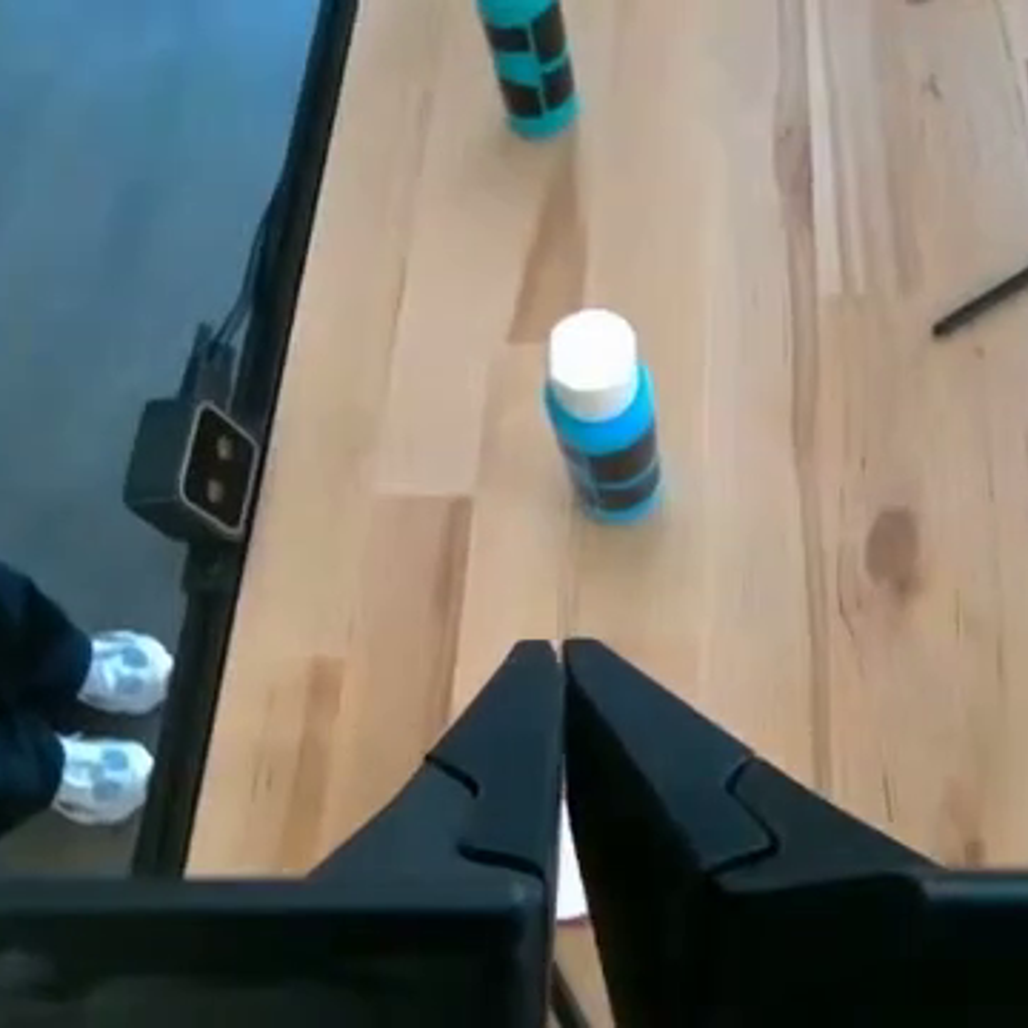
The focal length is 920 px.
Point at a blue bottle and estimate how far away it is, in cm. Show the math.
Pixel: (601, 389)
Opposite edges: (551, 421), (653, 411)
Size in the image = √((653 - 551)² + (421 - 411)²) = 102 px
Physical size ≈ 3.2 cm
Distance = focal length · physical size / size in the image = 920 · 3.2 / 102 = 28.9 cm
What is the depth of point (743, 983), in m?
0.052
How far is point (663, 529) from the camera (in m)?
0.347
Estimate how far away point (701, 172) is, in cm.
40.4
